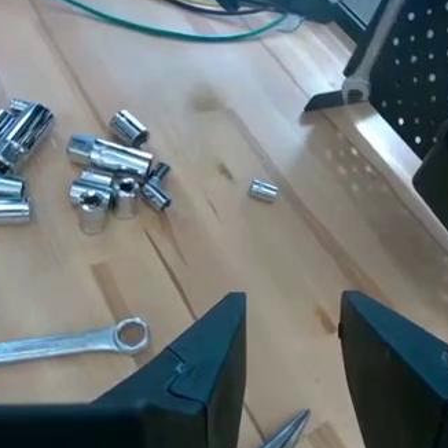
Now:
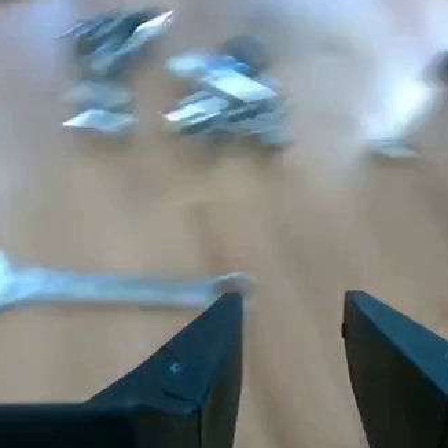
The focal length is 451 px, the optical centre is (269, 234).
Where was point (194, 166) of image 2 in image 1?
[91, 233]
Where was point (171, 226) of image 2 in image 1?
[75, 286]
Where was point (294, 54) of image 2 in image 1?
[173, 121]
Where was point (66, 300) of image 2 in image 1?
out of view
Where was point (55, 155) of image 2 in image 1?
out of view
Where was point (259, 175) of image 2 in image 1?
[148, 231]
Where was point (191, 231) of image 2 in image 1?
[93, 288]
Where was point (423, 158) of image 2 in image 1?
[292, 193]
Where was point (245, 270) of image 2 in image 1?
[142, 312]
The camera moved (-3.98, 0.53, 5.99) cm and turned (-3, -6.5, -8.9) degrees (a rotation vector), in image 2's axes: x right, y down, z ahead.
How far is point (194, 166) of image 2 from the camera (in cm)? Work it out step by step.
In image 1: (91, 233)
Lens distortion: small
Without the rotation = (91, 233) rotated by (3, 6.5, 8.9) degrees = (151, 187)
Parallax in x = 151 - 194 = -43 px
Pixels from centre = 151 - 269 = -118 px
Depth = (focal length * move right - pixels from centre * move ahead) / parallax = (451 * (-3.98) - (-118) * 5.99) / (-43) = (-1794.98 - (-706.82)) / (-43) = -1088.16 / (-43) = 25.3 cm
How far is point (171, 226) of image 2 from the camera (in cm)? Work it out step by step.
In image 1: (75, 286)
Lens distortion: small
Without the rotation = (75, 286) rotated by (3, 6.5, 8.9) degrees = (130, 235)
Parallax in x = 130 - 171 = -41 px
Pixels from centre = 130 - 269 = -139 px
Depth = (focal length * move right - pixels from centre * move ahead) / parallax = (451 * (-3.98) - (-139) * 5.99) / (-41) = (-1794.98 - (-832.61)) / (-41) = -962.37 / (-41) = 23.5 cm
